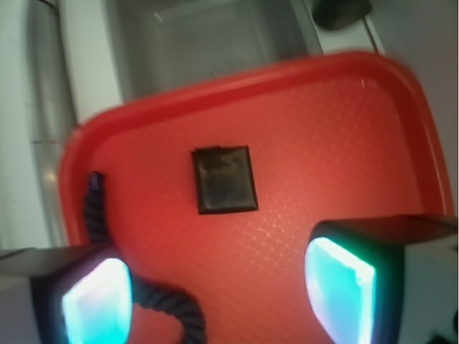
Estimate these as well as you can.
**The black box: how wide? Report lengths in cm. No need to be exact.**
4 cm

